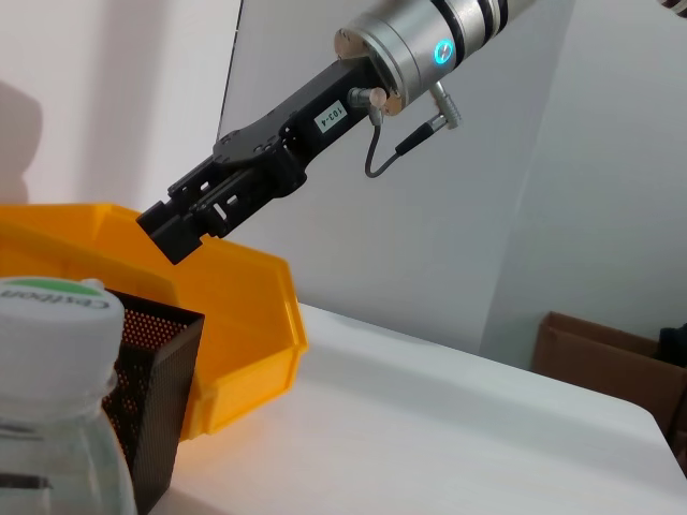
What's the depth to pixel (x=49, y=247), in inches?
16.5 in
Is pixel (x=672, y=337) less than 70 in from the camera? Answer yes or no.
No
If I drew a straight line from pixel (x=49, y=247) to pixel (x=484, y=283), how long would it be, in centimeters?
55.3 cm
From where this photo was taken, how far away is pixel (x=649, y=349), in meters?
2.613 m
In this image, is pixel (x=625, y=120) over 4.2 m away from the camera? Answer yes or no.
No
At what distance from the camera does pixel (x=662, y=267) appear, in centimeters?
258.5 cm
